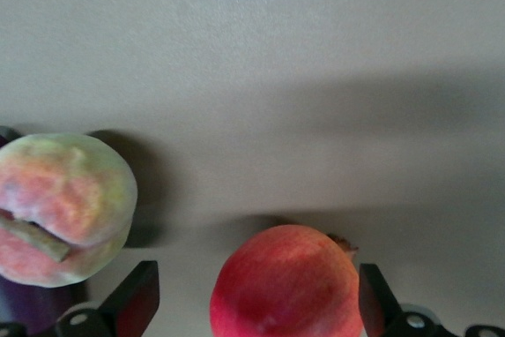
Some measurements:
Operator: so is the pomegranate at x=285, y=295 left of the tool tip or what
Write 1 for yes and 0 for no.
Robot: 0
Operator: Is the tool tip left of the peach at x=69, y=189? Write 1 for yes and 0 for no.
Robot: 0
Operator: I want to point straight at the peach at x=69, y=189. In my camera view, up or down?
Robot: up
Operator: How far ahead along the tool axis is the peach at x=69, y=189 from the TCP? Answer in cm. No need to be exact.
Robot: 1
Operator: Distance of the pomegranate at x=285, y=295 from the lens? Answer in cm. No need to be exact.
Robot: 15
